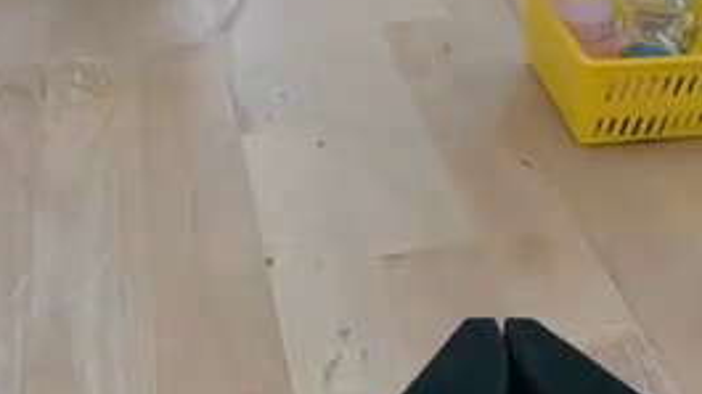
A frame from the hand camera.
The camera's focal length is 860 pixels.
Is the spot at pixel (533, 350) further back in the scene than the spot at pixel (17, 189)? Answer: No.
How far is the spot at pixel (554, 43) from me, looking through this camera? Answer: Around 431 mm.
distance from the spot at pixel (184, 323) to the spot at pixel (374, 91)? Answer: Around 184 mm.
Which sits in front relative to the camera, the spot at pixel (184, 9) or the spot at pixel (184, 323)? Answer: The spot at pixel (184, 323).
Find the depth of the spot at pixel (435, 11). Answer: Around 540 mm.
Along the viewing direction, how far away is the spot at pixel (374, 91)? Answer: Around 468 mm.
